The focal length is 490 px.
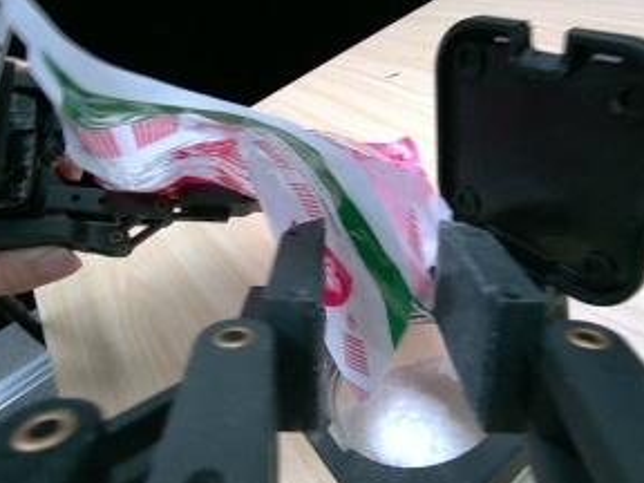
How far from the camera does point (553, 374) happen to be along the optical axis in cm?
6.6

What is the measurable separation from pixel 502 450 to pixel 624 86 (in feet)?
0.304

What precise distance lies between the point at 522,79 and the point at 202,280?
0.891ft

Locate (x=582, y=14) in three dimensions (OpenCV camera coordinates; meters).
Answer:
(0.255, -0.222, 0.458)

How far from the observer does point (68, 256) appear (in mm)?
202

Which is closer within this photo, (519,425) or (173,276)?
(519,425)

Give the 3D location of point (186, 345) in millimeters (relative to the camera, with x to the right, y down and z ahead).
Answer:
(-84, 65, 306)

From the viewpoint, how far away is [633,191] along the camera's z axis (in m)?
0.111

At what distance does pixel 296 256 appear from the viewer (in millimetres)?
89

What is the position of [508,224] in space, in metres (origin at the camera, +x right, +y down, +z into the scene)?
(0.060, -0.005, 0.153)

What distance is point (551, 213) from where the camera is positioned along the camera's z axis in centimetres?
13.6

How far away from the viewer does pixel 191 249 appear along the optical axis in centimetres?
37.9

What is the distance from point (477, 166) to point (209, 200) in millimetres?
116

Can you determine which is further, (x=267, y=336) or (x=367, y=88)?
(x=367, y=88)

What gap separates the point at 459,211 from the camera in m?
0.172

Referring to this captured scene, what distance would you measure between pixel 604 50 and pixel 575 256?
0.189ft

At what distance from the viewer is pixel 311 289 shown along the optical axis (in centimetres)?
7.7

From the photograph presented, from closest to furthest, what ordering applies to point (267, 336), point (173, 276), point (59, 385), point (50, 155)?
1. point (267, 336)
2. point (50, 155)
3. point (59, 385)
4. point (173, 276)

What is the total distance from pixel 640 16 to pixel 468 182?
39.9 centimetres

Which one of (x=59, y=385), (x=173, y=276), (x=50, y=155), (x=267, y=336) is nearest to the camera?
(x=267, y=336)

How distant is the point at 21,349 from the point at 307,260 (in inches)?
63.16

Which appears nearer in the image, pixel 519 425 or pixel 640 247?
pixel 519 425

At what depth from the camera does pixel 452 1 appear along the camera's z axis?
0.588m
